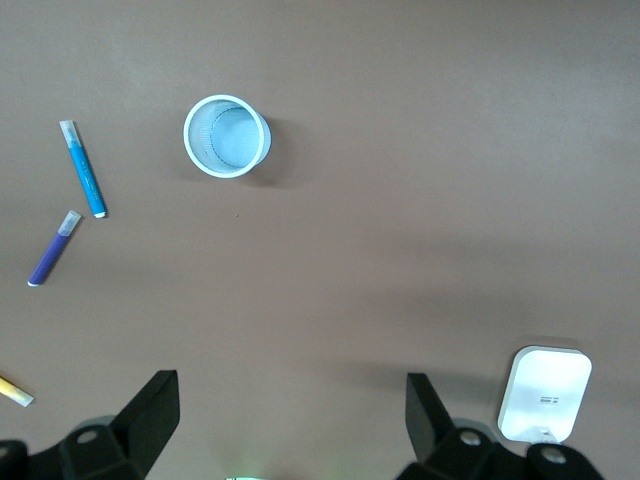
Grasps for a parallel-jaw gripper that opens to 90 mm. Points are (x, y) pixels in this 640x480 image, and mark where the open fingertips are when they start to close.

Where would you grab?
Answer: [[238, 147], [262, 184]]

